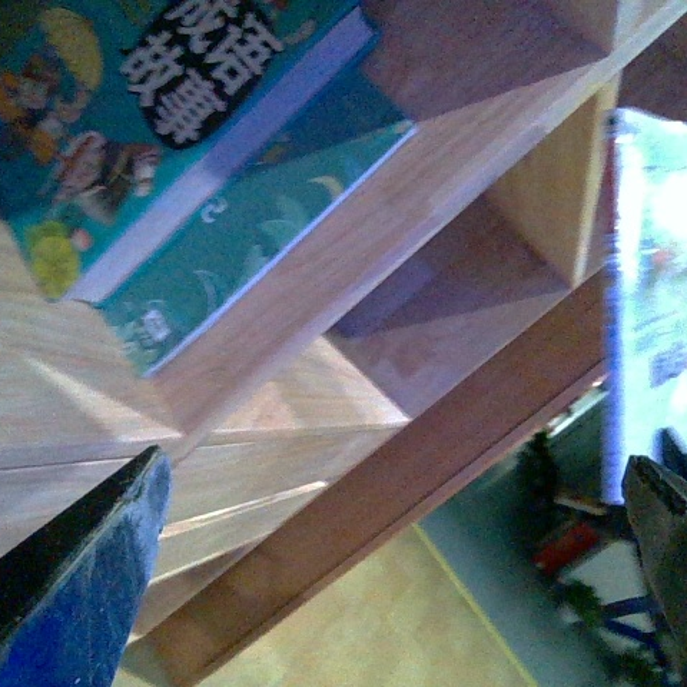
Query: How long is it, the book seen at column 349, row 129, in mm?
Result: Around 220 mm long.
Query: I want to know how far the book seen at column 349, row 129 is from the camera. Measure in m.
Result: It's about 0.34 m away.
